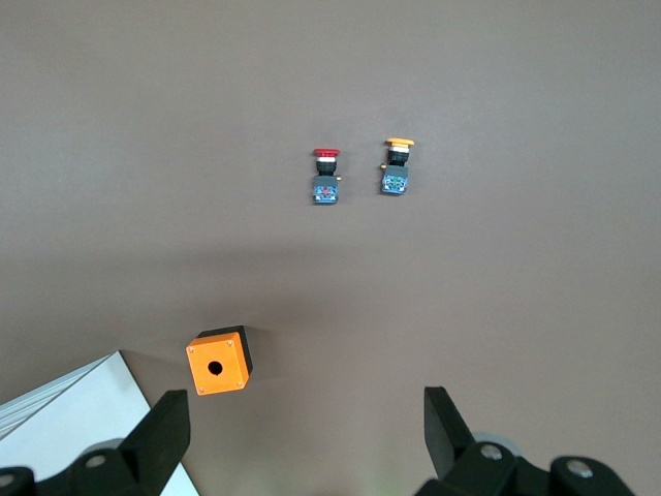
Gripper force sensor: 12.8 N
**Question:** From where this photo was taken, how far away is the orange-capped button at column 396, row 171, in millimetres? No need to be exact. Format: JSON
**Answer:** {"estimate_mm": 564}

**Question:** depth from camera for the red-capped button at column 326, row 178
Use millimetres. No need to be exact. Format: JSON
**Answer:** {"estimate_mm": 570}

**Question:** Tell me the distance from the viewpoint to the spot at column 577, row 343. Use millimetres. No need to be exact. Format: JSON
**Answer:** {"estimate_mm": 628}

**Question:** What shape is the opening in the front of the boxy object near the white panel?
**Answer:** The opening is round.

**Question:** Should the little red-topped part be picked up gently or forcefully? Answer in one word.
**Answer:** Gently

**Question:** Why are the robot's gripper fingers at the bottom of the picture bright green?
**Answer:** They're black, not green.

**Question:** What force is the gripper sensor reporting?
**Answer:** The gripper force sensor reads 12.8 N.

